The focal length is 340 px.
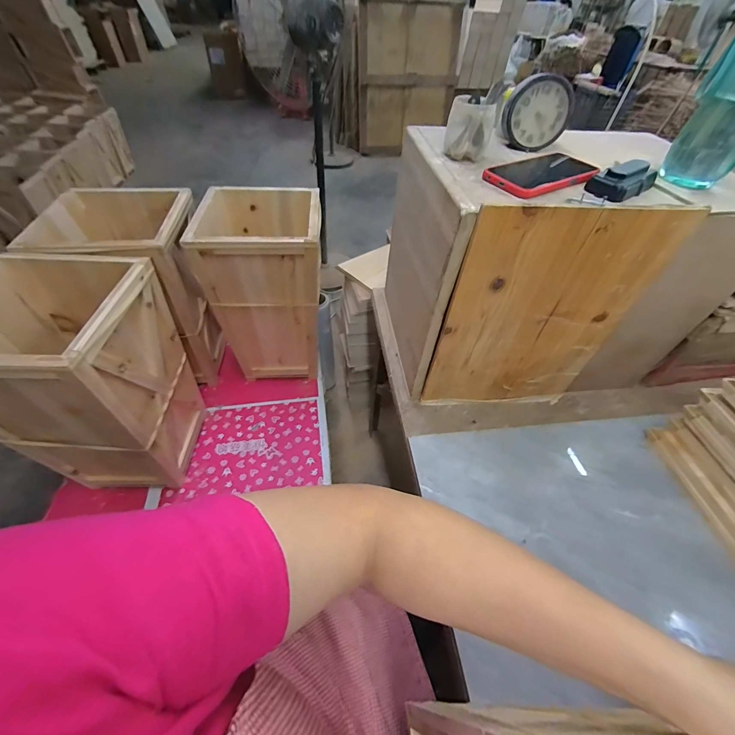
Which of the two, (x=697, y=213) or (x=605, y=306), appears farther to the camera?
(x=605, y=306)

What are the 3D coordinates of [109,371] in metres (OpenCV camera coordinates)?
(-0.382, 0.006, 0.500)

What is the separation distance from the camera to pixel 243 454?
823 mm

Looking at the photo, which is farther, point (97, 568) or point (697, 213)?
point (697, 213)

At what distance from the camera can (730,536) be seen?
19.27 inches

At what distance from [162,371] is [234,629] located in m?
0.610

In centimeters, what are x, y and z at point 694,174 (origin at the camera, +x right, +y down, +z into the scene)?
(42.1, -24.8, 43.4)

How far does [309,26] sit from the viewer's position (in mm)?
1190

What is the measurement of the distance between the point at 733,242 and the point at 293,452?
2.809 ft

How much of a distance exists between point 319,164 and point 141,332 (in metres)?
1.329

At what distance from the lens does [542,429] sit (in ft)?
1.993

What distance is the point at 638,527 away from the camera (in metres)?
0.505

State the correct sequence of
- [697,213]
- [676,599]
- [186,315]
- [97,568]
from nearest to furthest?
[97,568], [697,213], [676,599], [186,315]

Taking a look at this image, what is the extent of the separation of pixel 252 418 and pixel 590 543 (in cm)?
75.4

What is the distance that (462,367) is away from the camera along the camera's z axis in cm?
58.0

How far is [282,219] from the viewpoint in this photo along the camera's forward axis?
0.836m

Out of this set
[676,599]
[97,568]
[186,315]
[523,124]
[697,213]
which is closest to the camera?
[97,568]

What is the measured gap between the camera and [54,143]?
1.935 meters

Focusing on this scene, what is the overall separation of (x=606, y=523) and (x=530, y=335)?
1.000 feet

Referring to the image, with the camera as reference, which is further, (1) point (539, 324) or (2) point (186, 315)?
(2) point (186, 315)

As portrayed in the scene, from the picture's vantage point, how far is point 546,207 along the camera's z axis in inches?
14.96

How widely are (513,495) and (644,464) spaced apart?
259mm

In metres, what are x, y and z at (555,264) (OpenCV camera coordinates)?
(0.242, -0.133, 0.434)
